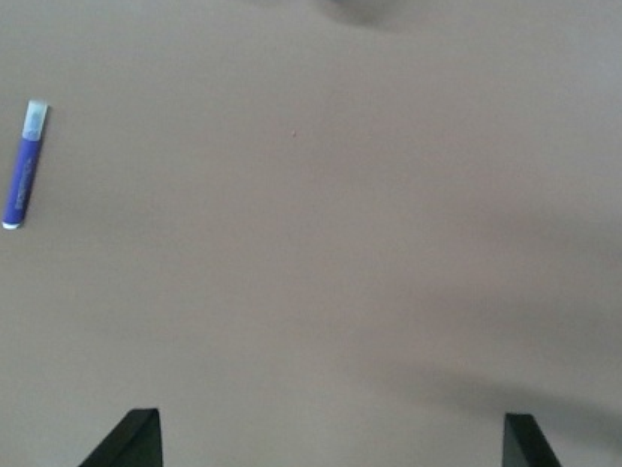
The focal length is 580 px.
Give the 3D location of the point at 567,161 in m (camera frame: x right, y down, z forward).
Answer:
(0.247, -0.070, 0.536)

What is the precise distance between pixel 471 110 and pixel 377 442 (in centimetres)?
38.1

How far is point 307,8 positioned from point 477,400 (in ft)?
1.453

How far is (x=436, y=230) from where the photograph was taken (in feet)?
1.878

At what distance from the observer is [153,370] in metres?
0.657

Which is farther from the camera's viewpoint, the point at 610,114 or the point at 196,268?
the point at 196,268

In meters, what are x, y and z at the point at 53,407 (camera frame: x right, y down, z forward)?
(-0.284, 0.194, 0.685)

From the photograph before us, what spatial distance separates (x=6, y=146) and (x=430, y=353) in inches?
18.58

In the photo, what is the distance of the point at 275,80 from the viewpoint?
543 millimetres

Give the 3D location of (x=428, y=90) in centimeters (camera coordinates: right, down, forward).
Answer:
(11.0, -13.3, 53.0)

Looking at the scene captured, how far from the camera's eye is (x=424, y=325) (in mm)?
606

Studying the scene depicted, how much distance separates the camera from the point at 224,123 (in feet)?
1.842

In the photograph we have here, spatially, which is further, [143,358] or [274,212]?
[143,358]

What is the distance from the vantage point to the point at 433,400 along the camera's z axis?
0.634 meters

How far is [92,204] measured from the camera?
1.974ft

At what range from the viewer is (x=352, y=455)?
2.190 ft

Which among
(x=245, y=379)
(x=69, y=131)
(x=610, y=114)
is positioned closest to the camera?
(x=610, y=114)

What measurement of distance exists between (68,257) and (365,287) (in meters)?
0.305

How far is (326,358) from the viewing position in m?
0.630

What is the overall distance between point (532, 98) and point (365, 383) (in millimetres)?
345

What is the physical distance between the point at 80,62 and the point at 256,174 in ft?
0.625

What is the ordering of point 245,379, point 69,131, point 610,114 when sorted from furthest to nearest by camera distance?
point 245,379 > point 69,131 > point 610,114
